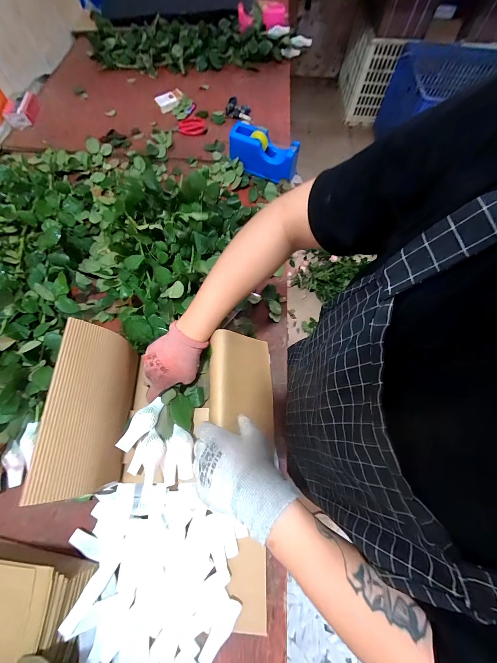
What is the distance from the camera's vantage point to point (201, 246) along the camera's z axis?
1.770ft

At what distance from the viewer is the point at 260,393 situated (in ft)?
1.297

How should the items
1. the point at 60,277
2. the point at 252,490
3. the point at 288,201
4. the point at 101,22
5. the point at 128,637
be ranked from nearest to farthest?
1. the point at 252,490
2. the point at 288,201
3. the point at 128,637
4. the point at 60,277
5. the point at 101,22

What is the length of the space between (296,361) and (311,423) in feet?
0.992

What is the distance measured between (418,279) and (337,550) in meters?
0.249

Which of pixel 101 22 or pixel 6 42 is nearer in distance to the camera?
pixel 6 42

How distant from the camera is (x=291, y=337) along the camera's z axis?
4.967 ft

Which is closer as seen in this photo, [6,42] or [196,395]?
[196,395]

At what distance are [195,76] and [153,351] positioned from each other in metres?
1.276

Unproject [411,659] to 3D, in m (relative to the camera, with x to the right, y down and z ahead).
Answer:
(0.134, 0.270, 0.213)

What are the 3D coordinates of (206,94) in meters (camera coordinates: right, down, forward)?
(-0.178, -1.003, 1.096)

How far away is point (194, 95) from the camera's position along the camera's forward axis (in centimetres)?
112.0

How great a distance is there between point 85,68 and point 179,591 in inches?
66.51

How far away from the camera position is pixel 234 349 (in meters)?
0.397

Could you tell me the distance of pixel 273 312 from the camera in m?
0.610

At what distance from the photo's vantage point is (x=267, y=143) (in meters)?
0.739

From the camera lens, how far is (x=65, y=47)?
1.199 m

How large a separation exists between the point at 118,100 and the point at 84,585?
4.790 feet

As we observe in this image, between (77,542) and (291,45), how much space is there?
6.256 feet

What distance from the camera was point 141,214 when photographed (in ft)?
2.185

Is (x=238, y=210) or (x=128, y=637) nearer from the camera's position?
(x=128, y=637)

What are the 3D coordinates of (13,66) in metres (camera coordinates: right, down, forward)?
(-0.866, -0.977, 0.955)

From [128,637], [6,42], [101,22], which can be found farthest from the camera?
[101,22]
